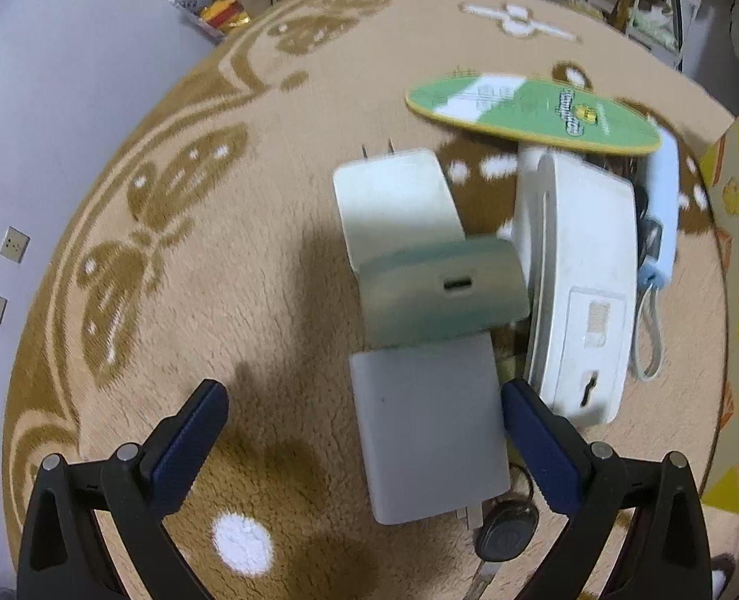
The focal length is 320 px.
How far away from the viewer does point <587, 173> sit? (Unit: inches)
4.0 in
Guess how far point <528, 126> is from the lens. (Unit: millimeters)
126 mm
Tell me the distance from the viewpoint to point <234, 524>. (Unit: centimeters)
11.5 cm
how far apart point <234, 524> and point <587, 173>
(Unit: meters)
0.219 m
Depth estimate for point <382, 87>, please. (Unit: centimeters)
16.9 cm
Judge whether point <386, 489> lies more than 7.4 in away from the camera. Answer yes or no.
No
